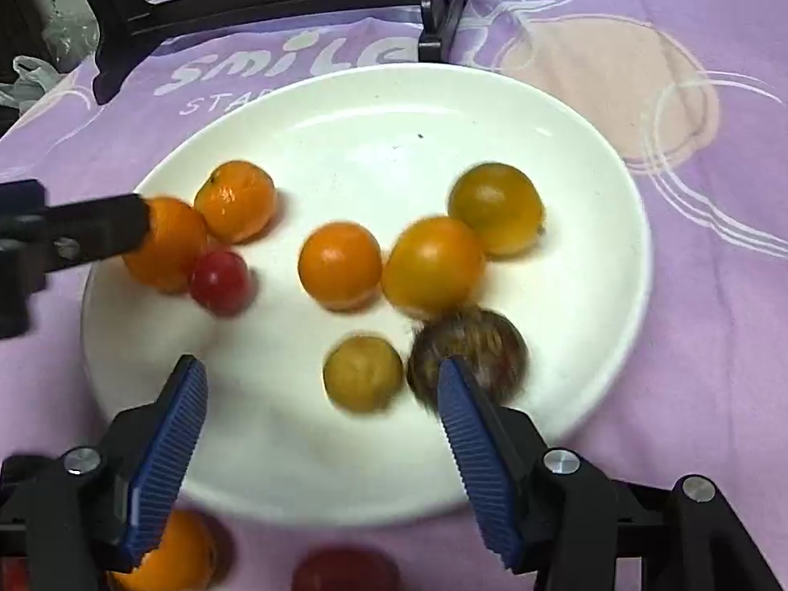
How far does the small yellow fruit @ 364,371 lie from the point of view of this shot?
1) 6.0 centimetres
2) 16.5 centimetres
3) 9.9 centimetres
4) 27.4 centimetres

2) 16.5 centimetres

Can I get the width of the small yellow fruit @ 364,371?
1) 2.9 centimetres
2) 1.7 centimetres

1) 2.9 centimetres

